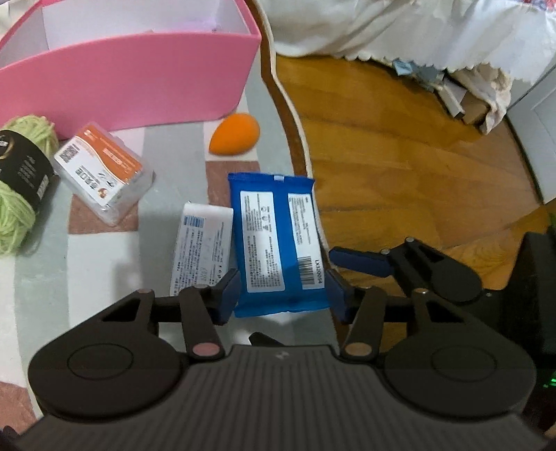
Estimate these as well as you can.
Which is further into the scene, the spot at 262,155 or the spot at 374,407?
The spot at 262,155.
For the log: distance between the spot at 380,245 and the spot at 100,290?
Approximately 286 mm.
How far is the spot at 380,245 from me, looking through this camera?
Approximately 283 mm.
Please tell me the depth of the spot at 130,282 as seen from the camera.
Approximately 175 mm.
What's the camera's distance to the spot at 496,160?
Approximately 644 mm.
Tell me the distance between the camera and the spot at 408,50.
Approximately 438 mm.
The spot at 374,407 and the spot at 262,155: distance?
Approximately 255 mm.
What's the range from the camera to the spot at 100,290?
Approximately 162 mm.
